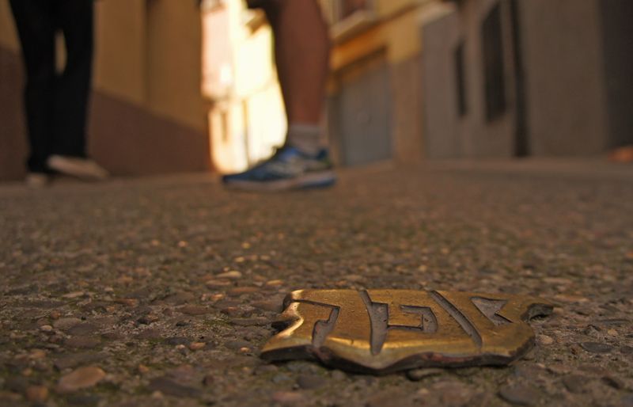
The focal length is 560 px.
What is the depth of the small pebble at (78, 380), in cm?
52.5
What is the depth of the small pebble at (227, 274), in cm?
92.8
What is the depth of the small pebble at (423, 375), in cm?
55.5
